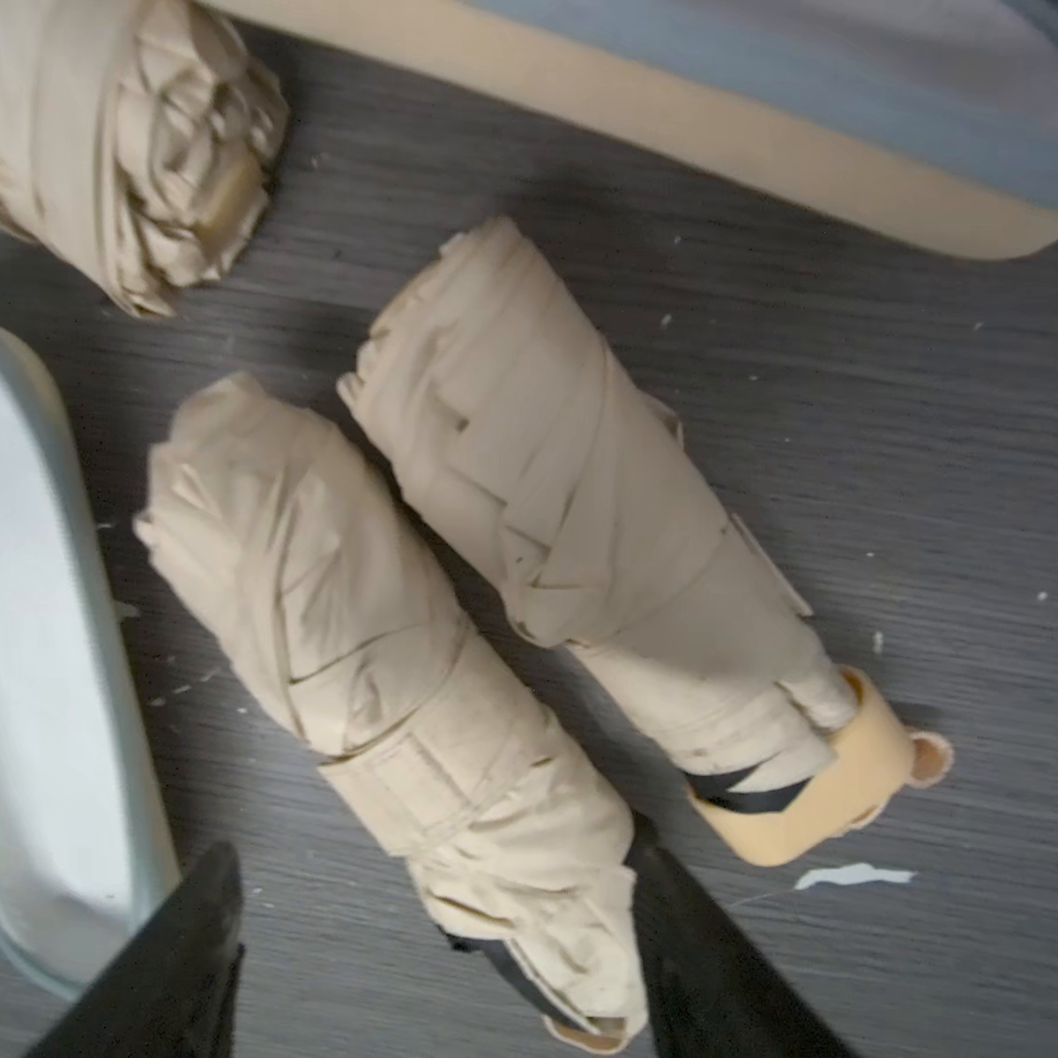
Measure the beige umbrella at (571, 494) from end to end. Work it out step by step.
Actual size ≈ 15.3 cm
Opposite edges: (403, 291), (848, 828)
Apparent size = √((848 - 403)² + (828 - 291)²) = 697 px
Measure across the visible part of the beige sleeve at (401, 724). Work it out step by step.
Actual size ≈ 4.7 cm
Opposite edges: (329, 780), (494, 654)
Apparent size = √((494 - 329)² + (780 - 654)²) = 208 px
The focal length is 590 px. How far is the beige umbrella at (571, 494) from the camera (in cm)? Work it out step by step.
Distance = focal length × actual size / apparent size = 590 × 15.3 / 697 = 13.0 cm
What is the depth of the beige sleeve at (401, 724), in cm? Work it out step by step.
Distance = focal length × actual size / apparent size = 590 × 4.7 / 208 = 13.3 cm
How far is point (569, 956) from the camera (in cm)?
14.7
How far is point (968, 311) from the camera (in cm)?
14.0
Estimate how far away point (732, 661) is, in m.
0.13
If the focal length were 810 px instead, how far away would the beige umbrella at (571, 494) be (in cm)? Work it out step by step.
Distance = focal length × actual size / apparent size = 810 × 15.3 / 697 = 17.8 cm
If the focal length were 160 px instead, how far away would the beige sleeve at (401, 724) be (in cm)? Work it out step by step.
Distance = focal length × actual size / apparent size = 160 × 4.7 / 208 = 3.6 cm
